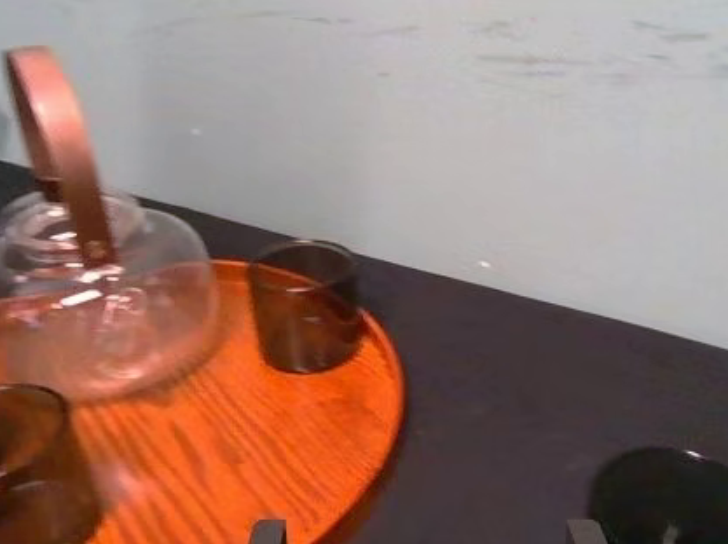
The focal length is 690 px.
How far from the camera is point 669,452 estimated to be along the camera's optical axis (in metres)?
0.255

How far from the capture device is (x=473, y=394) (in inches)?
15.37

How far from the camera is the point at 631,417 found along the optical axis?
0.363 metres

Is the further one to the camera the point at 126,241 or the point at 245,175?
the point at 245,175

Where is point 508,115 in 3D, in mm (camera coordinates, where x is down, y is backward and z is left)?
(-104, -464, -97)

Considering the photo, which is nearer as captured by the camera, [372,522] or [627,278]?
[372,522]

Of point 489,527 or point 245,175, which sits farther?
point 245,175

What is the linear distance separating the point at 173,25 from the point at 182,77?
43 mm

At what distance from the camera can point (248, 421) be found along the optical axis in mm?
377

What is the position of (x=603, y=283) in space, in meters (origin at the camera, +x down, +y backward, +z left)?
(0.008, -0.466, -0.165)

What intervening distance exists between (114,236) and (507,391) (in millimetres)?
239

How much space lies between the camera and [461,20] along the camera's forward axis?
461 mm

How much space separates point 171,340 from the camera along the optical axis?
398 millimetres

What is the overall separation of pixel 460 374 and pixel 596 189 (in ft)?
0.501

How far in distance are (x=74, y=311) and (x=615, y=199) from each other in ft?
1.087

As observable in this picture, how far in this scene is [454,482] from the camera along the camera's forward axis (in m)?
0.328

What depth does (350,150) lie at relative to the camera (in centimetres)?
55.6

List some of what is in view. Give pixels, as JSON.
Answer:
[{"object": "glass", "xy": [683, 518]}]
